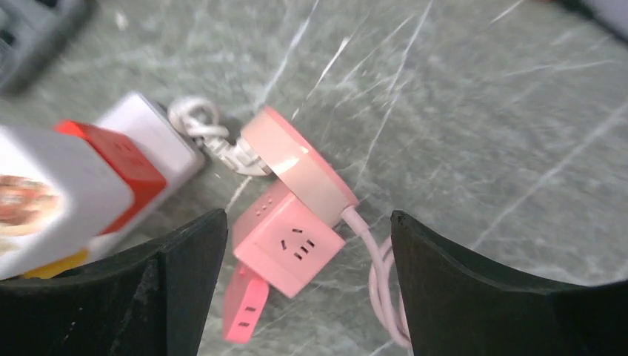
<question>What's the range from the camera to pixel column 272, row 44, in centimeters? Leave out the unit.</question>
<answer>29.9</answer>
<question>How far from the camera would you say pixel column 604, row 136 is, in centimeters? Leave out the unit.</question>
<answer>31.0</answer>
<question>is pixel column 84, row 147 nearer to camera compared to pixel column 217, row 67
Yes or no?</question>
<answer>Yes</answer>
<question>Range to pixel column 515, row 119, in centimeters? Leave out the unit.</question>
<answer>30.7</answer>
<question>What is the distance between the camera and pixel column 120, row 69, in centimeters? Leave out the unit.</question>
<answer>29.1</answer>
<question>what is distance of pixel column 540, row 122 to the camera
Use centimeters. Leave out the unit.</question>
<answer>30.8</answer>
